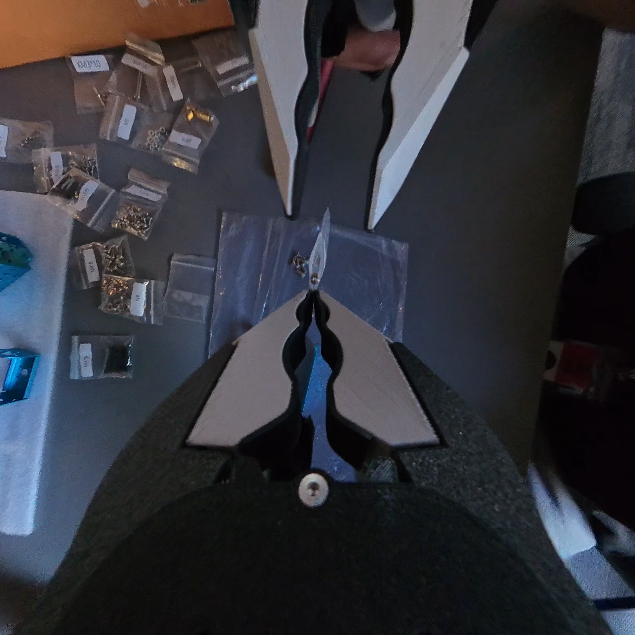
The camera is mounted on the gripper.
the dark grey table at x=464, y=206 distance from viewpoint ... 240 mm
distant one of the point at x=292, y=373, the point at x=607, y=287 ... the point at x=607, y=287
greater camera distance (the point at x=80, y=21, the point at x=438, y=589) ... the point at x=80, y=21
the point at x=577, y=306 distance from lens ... 350 mm
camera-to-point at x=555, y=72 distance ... 240 mm
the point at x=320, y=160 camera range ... 244 mm
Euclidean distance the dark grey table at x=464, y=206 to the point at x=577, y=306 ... 251 mm
